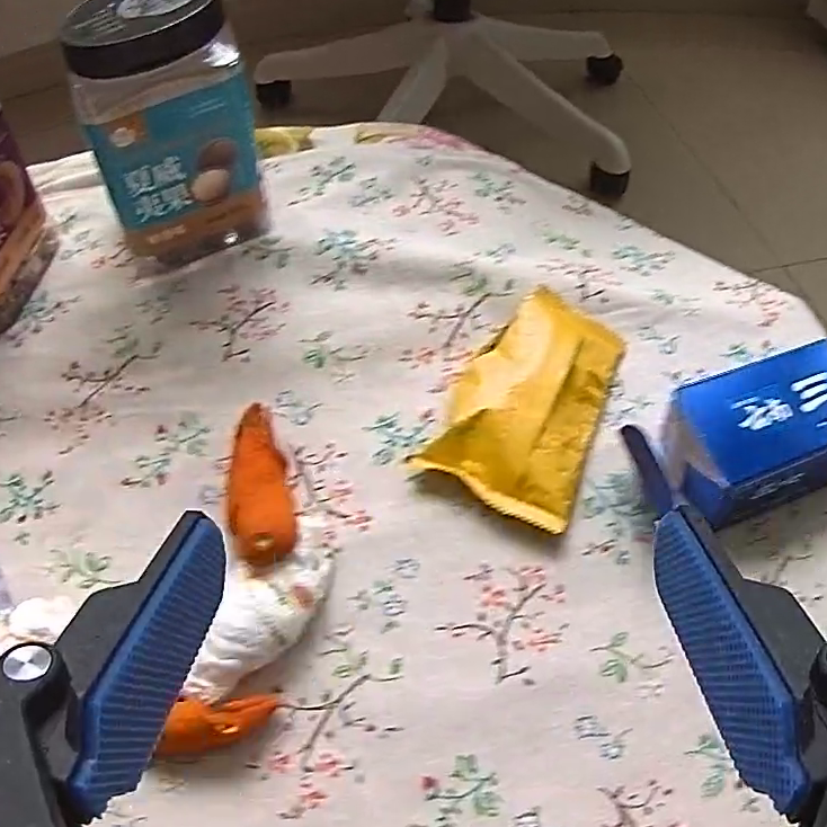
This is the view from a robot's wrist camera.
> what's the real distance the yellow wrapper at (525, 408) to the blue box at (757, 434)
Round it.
11 centimeters
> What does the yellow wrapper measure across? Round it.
7 centimeters
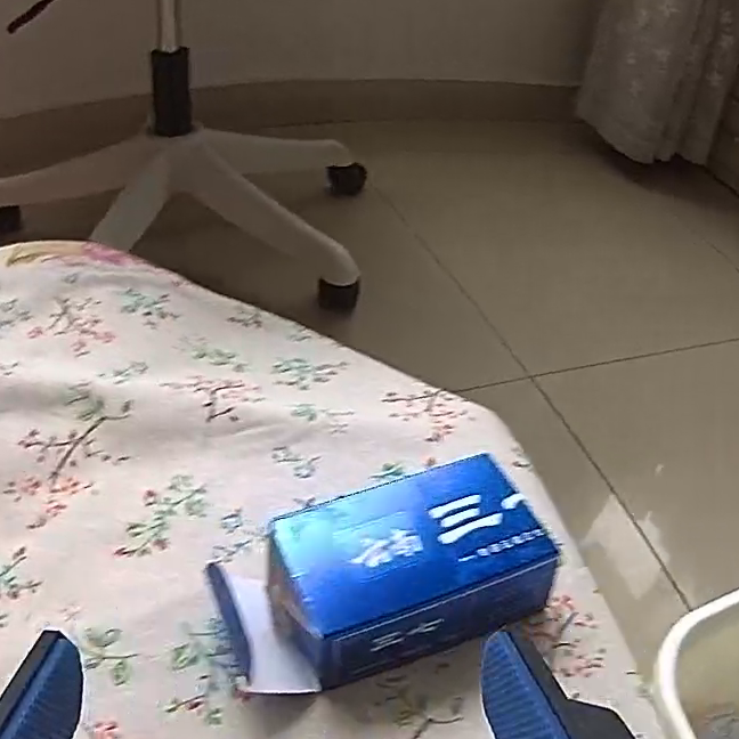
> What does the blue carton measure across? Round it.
7 centimeters
